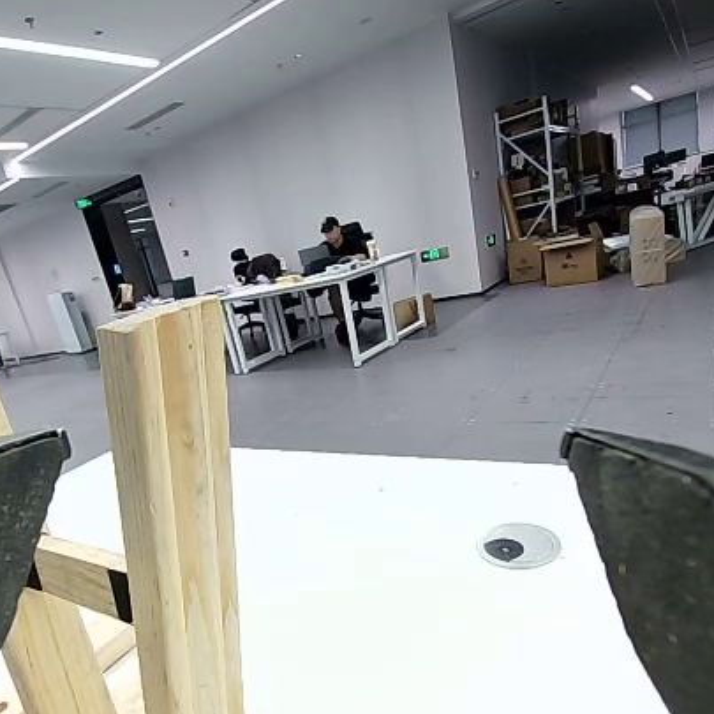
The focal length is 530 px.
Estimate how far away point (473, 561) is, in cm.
39.3
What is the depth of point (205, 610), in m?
0.187
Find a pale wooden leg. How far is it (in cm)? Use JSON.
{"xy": [168, 395], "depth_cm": 15.7}
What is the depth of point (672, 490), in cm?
6.8
